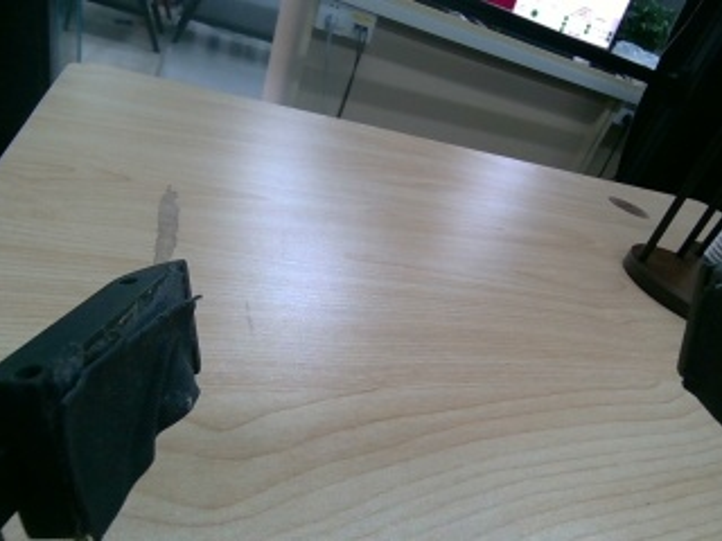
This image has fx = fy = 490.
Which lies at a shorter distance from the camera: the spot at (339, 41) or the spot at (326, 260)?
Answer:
The spot at (326, 260).
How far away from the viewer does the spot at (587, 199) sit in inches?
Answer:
20.1 in.
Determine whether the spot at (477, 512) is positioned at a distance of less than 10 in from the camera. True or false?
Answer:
True.
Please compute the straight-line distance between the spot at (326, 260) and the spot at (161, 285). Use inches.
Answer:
6.9 in.
